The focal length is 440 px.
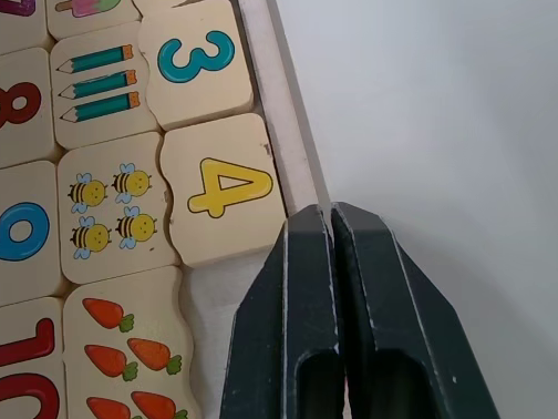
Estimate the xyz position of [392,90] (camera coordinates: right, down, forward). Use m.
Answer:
(0.030, -0.031, 0.111)

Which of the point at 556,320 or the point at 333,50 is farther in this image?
the point at 333,50

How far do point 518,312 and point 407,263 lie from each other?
3.8cm

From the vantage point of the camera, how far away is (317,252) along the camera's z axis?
0.258 ft

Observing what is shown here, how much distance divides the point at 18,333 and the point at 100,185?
0.04 metres

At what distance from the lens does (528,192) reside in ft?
0.33

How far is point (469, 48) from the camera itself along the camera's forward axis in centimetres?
11.3

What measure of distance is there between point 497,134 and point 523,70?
0.067ft

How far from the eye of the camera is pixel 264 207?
104 millimetres

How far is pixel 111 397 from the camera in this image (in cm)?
9.5

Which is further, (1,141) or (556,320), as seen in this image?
(1,141)

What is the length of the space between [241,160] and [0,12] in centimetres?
8.9

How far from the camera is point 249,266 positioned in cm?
10.2

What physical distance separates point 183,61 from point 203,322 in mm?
68

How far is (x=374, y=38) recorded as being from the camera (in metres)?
0.12

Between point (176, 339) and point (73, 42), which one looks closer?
point (176, 339)

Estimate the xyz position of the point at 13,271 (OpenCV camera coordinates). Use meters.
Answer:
(-0.064, 0.015, 0.104)

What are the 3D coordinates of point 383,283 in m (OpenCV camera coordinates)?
(0.017, 0.012, 0.069)

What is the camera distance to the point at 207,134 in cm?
10.9

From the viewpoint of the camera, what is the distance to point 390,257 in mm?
76

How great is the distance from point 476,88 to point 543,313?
0.187ft
